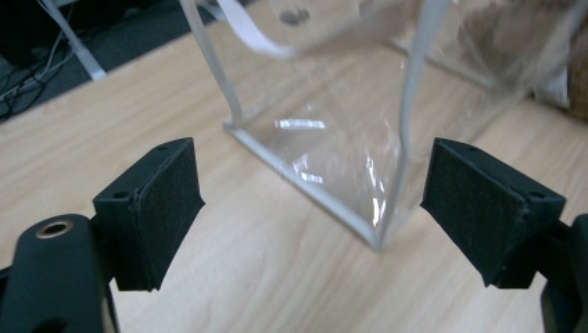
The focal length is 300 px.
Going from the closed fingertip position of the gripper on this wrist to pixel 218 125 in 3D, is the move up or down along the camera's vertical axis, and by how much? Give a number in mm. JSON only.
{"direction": "up", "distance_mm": 41}

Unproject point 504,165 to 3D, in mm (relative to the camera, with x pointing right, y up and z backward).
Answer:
(55, 0, -78)

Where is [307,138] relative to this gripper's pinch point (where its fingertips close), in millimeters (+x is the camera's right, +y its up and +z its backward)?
(9, 25, -203)

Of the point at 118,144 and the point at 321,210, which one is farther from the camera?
the point at 118,144

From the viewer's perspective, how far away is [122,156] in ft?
1.038

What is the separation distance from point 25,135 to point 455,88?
1.629 ft

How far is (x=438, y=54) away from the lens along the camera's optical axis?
37.5cm

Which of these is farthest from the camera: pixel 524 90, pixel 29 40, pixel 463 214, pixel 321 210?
pixel 29 40

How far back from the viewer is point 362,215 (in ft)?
0.822

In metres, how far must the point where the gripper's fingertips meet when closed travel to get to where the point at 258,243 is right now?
0.153

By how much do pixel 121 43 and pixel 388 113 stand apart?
1870mm

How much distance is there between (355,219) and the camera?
0.815ft

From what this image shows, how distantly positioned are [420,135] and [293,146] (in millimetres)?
128

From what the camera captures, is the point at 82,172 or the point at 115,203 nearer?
the point at 115,203

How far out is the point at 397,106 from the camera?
32.9 centimetres

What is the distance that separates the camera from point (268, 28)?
0.448 meters

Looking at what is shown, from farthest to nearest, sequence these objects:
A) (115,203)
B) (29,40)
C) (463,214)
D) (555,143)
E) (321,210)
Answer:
(29,40)
(555,143)
(321,210)
(463,214)
(115,203)

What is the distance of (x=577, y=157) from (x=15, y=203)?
52.7 cm

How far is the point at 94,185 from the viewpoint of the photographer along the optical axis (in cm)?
29.4

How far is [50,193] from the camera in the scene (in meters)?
0.292

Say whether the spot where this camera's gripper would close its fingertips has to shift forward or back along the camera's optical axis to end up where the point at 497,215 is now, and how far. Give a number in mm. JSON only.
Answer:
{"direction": "back", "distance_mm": 36}

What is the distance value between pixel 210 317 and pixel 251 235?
2.60 inches

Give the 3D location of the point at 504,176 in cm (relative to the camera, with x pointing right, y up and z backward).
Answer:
(5.1, -0.2, -7.2)

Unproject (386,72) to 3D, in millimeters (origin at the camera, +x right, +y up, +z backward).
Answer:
(112, 114, -365)

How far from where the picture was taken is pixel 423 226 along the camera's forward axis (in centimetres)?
24.1

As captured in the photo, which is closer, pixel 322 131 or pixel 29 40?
pixel 322 131
